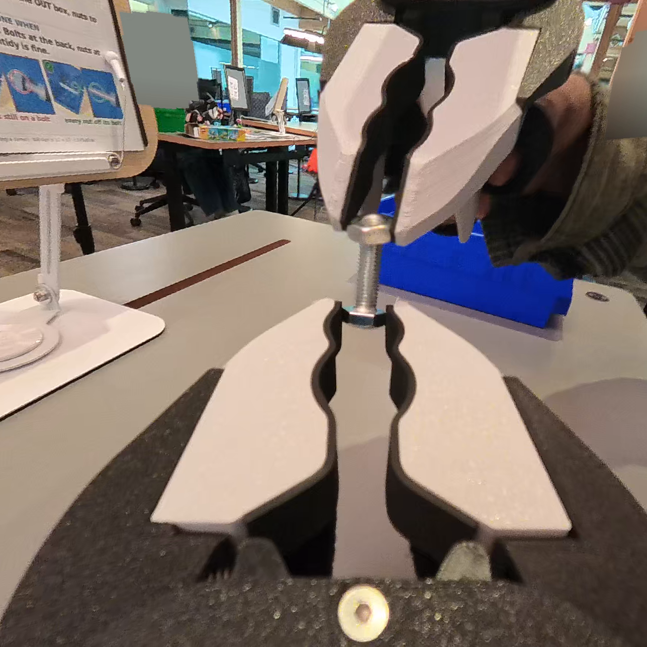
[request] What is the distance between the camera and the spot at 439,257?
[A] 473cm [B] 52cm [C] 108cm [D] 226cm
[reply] B
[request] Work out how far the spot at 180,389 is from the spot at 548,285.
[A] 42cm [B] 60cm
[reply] A
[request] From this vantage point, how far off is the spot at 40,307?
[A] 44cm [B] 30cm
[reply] A
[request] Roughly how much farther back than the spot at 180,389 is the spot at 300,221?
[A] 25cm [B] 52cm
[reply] B
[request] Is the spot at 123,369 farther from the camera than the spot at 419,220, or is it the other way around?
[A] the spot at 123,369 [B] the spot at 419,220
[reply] A
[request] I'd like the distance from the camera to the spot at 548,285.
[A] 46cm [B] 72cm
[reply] A
